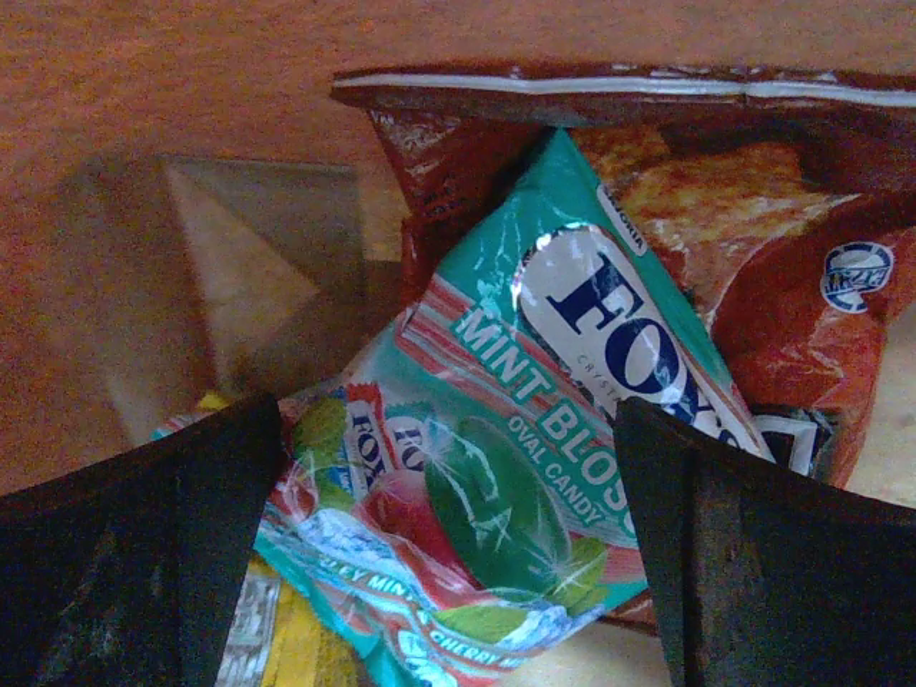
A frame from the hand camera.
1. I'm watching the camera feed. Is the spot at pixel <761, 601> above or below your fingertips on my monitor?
below
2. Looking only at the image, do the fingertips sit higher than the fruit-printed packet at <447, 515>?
yes
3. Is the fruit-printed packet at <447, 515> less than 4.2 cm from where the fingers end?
yes
